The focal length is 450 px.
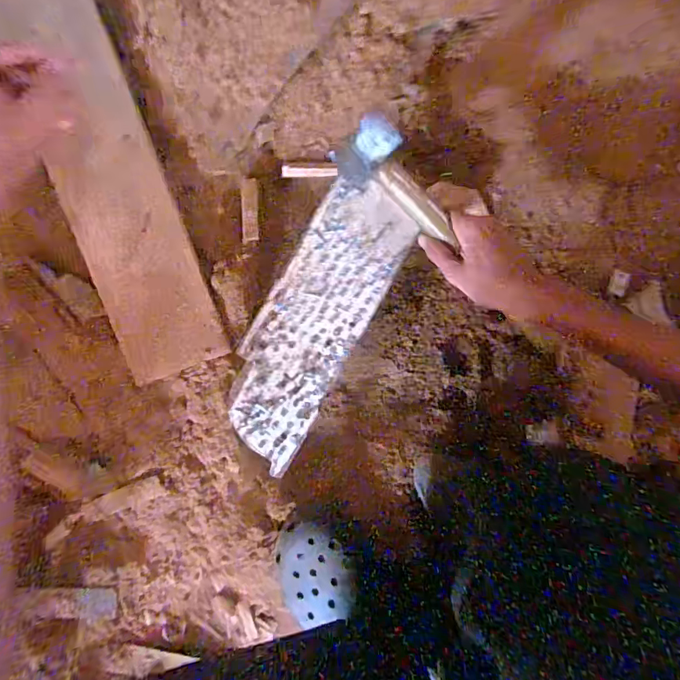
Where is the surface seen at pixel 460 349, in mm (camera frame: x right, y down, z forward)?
(152, 11, 588)

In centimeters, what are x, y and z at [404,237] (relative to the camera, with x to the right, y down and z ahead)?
(7.2, -11.5, 50.6)

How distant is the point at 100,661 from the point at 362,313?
0.534 m

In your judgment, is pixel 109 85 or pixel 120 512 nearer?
pixel 109 85

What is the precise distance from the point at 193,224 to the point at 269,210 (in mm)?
91

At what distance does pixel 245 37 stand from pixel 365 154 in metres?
0.214

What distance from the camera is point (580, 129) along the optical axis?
0.515 m

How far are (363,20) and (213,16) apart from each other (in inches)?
6.78

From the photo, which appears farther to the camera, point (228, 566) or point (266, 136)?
point (228, 566)

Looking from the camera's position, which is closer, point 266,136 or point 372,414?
point 266,136

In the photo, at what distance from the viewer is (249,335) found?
1.659ft

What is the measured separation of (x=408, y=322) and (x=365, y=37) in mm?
345

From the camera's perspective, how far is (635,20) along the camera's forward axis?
0.460m

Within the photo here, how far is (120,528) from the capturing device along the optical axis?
22.79 inches

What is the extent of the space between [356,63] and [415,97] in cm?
8.1

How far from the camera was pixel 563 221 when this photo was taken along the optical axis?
546mm

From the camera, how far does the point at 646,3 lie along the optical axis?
1.482 feet

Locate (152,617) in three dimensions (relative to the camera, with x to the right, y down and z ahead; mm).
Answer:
(-240, 352, 598)

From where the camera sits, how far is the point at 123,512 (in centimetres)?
57.5

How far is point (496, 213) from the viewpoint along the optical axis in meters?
0.574

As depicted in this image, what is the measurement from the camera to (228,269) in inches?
20.31
